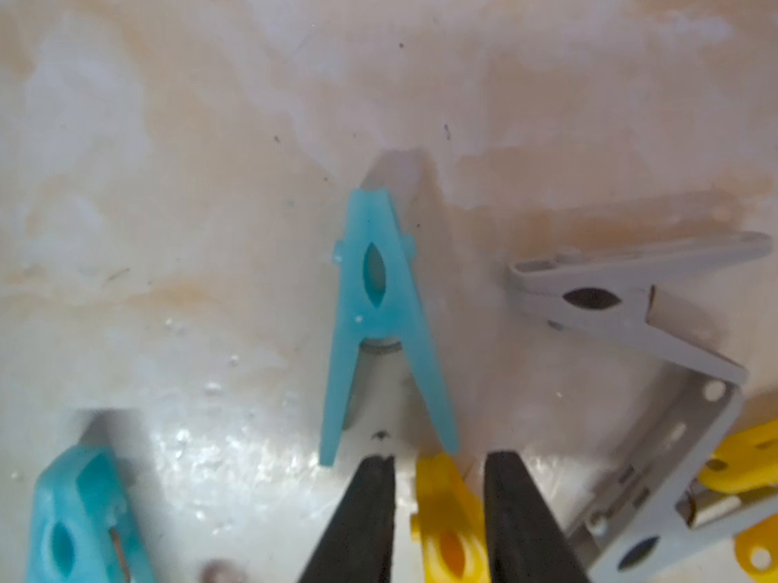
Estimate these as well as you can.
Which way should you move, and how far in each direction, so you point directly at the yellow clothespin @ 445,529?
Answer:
The gripper is lined up with the yellow clothespin @ 445,529 once it moves 0.2 centimetres to the left and 1.1 centimetres down.
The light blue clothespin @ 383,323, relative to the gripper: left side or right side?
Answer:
Aligning the TCP with the light blue clothespin @ 383,323 requires a shift to the left.
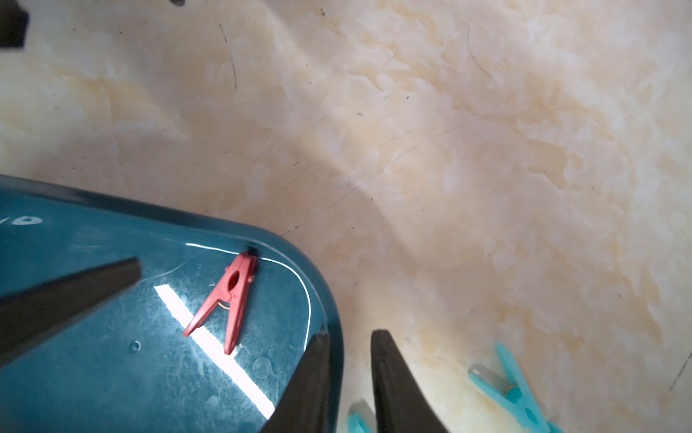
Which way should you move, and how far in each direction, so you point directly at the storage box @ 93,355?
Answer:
The gripper is lined up with the storage box @ 93,355 once it moves 15.5 centimetres to the left and 4.6 centimetres down.
